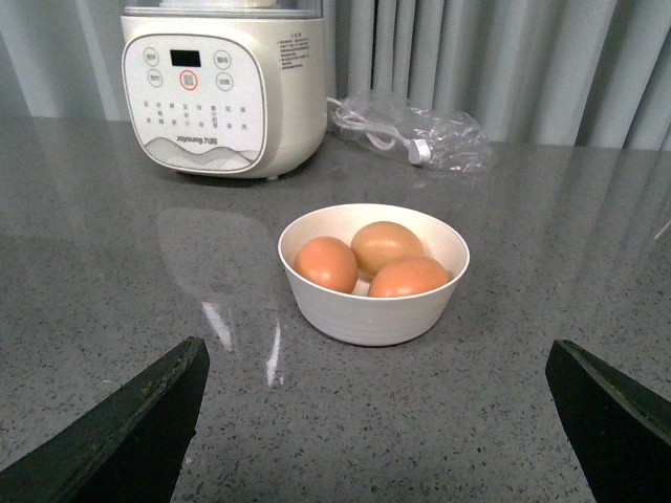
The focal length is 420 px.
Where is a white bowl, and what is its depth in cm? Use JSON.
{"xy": [354, 319], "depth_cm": 22.8}
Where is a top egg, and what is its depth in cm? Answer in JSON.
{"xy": [381, 243], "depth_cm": 27.9}
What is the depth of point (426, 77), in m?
0.616
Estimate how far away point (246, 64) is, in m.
0.378
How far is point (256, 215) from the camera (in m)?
0.403
